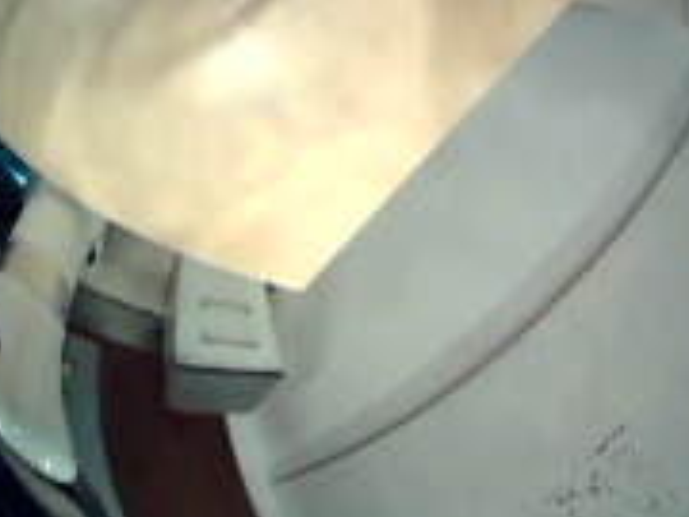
### the point at x=476, y=55 further than 0.13 m from cam
Answer yes or no.
Yes.

### Give the depth of the point at x=476, y=258 relative to the camera. (in metres)
0.720 m.

### So how far away from us is the point at x=392, y=89 in this picture? (in metres)
0.261 m.

### quick q: the point at x=606, y=101 under 0.2 m from the cam? Answer yes or no.
No.

### Checking: how far is the point at x=177, y=135 from the point at x=476, y=55? (in metres)
0.331 m.

